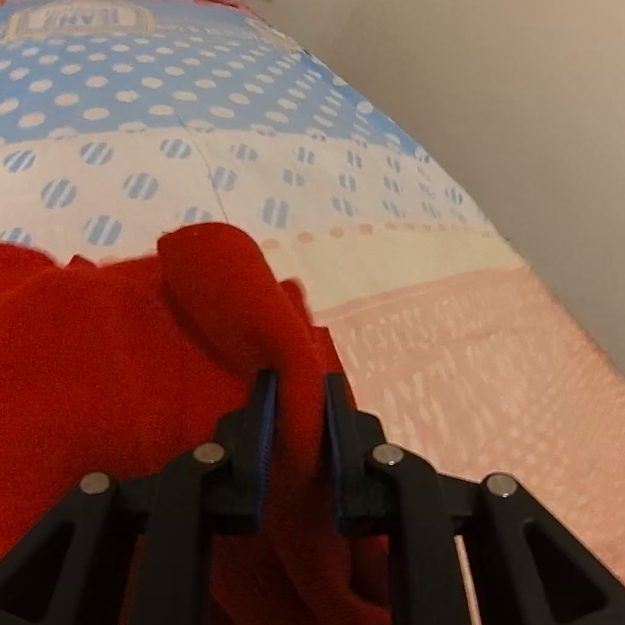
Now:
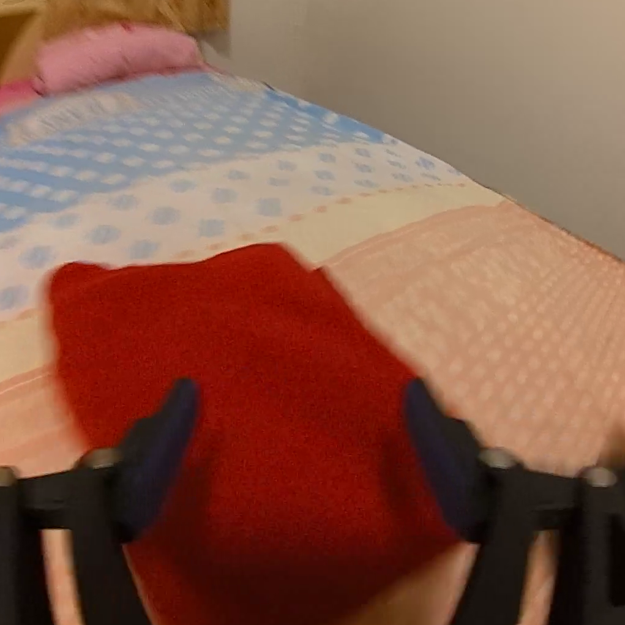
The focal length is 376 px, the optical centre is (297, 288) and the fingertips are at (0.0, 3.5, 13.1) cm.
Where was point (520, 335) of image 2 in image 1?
[515, 458]
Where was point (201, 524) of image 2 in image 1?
out of view
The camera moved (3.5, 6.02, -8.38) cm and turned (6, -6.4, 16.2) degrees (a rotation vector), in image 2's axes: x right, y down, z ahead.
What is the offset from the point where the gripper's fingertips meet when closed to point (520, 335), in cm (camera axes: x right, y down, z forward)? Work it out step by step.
Match in image 1: (515, 458)
Lens distortion: too large to triangulate
Estimated depth ≈ 29.3 cm
Right of the camera ≈ 20.1 cm
Down from the camera ≈ 4.2 cm
Offset = (right, down, depth) - fingertips = (20.1, 4.2, 29.3) - (0.0, 3.5, 13.1) = (20.1, 0.7, 16.2) cm
Would closing now pinch that exact spot? no
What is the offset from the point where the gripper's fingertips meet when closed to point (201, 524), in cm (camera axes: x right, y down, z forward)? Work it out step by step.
Match in image 1: out of view, so can't triangulate
Estimated depth ≈ 12.3 cm
Right of the camera ≈ -3.8 cm
Down from the camera ≈ 9.3 cm
Offset = (right, down, depth) - fingertips = (-3.8, 9.3, 12.3) - (0.0, 3.5, 13.1) = (-3.8, 5.8, -0.8) cm
Would closing now pinch that exact spot? no
